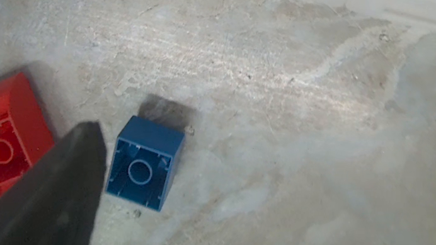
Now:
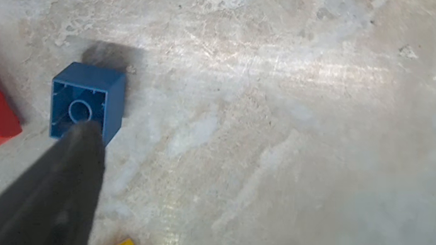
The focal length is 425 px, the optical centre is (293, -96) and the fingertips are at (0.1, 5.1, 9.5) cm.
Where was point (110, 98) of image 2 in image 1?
[173, 162]
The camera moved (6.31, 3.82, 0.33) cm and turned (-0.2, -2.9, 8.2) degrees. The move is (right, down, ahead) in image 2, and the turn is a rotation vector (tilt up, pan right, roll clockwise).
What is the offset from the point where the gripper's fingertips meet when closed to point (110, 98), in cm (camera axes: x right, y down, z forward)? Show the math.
Same point in image 1: (173, 162)
Lens distortion: small
With the camera's turn undone = (173, 162) rotated by (0.2, 2.9, -8.2) degrees = (233, 170)
Parallax in x = 233 - 110 = 123 px
Pixels from centre = 233 - 293 = -60 px
Depth = (focal length * move right - pixels from centre * move ahead) / parallax = (425 * 6.31 - (-60) * 0.33) / 123 = (2681.75 - (-19.8)) / 123 = 2701.55 / 123 = 22.0 cm
Right of the camera ≈ -9.4 cm
Down from the camera ≈ 9.4 cm
From the fingertips = (right, down, depth) - fingertips = (-9.4, 9.4, 22.0) - (0.1, 5.1, 9.5) = (-9.5, 4.3, 12.5) cm
If I closed now, would that point be between the fingertips? no
